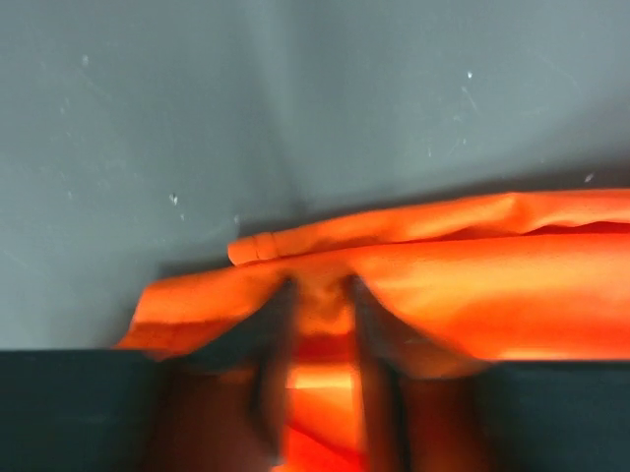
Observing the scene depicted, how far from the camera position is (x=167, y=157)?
0.12 m

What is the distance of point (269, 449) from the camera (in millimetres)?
78

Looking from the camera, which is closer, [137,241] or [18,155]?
[18,155]

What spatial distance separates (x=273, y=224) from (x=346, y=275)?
0.03m

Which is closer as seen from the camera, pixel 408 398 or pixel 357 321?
pixel 408 398

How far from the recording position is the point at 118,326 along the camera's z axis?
156 mm

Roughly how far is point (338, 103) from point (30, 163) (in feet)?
0.31

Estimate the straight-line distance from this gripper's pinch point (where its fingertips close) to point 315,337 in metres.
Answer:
0.02

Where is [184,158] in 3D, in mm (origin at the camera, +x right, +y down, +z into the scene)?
(-42, -25, 120)

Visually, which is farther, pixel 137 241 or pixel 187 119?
pixel 137 241

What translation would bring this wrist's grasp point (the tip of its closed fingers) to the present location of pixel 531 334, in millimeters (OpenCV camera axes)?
(87, 21, 6)

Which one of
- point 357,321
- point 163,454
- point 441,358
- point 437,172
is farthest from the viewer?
point 437,172

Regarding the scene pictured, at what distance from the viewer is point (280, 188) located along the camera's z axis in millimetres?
129

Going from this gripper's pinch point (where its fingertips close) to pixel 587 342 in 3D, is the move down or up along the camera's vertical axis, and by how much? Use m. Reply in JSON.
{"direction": "down", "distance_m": 0.023}

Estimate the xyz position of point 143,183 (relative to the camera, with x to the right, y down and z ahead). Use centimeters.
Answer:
(-5.6, -1.8, 12.3)

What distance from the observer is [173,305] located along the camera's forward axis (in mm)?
147

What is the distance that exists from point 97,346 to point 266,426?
0.396 ft

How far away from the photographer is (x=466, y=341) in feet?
0.53

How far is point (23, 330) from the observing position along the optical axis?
0.15 metres

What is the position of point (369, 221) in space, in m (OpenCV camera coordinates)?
(0.019, -0.006, 0.139)

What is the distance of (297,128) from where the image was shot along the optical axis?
0.12 meters

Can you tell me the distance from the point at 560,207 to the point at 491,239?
0.03 metres

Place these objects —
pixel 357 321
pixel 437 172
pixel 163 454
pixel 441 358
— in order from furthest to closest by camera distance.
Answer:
pixel 437 172
pixel 357 321
pixel 441 358
pixel 163 454

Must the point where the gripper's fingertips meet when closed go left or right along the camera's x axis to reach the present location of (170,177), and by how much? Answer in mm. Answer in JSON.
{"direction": "left", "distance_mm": 48}

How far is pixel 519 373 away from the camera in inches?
1.26

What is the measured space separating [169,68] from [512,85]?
10.2cm

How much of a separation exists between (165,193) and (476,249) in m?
0.11
